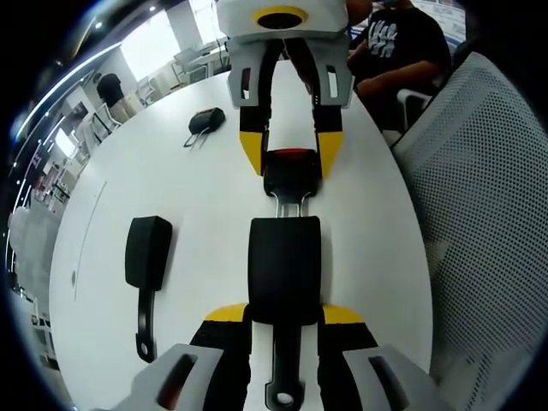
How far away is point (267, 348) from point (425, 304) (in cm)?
13.3

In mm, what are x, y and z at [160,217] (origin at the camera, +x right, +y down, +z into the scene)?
(-122, 0, 152)

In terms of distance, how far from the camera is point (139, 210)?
19.4 cm

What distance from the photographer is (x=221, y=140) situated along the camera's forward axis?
22.5cm

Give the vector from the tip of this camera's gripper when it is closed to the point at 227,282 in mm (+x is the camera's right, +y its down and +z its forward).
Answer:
(-49, -6, 22)

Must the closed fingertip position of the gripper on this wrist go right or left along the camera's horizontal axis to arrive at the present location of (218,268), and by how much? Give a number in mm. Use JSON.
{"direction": "left", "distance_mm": 58}

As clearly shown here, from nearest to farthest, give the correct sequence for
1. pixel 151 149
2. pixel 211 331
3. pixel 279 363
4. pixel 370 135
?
pixel 211 331 → pixel 279 363 → pixel 370 135 → pixel 151 149

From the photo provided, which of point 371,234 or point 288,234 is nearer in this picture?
point 288,234

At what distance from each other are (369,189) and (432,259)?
0.10m

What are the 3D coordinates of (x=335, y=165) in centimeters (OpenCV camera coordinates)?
(5.4, -5.4, 17.6)

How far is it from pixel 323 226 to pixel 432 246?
0.402ft

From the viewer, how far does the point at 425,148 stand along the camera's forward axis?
141mm

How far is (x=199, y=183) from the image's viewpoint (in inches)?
7.59

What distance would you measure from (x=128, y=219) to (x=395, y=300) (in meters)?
0.32

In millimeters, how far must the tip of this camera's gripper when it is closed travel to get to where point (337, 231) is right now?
70

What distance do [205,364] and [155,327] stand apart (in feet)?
0.45

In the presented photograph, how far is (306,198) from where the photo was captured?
6.33 inches

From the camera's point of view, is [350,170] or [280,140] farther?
[280,140]

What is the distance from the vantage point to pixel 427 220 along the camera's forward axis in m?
0.15

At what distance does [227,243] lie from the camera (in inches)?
6.06

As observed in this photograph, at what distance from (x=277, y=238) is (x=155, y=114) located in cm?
56.6

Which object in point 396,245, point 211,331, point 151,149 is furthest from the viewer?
point 151,149

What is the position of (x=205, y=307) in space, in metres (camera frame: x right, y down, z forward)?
(-0.064, 0.076, 0.130)

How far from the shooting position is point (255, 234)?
12.2 cm

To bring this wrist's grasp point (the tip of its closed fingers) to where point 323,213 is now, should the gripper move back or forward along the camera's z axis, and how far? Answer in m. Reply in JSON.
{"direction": "forward", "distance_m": 0.038}

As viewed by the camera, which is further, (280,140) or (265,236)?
(280,140)

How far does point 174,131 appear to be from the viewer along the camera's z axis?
0.28 metres
